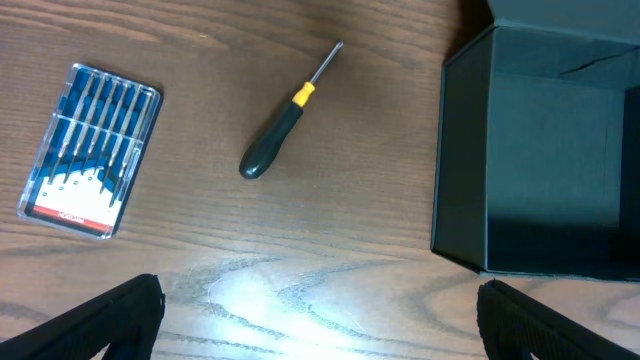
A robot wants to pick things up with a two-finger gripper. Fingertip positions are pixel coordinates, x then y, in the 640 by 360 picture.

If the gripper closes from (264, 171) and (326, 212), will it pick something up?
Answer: No

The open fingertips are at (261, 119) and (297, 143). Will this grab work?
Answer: Yes

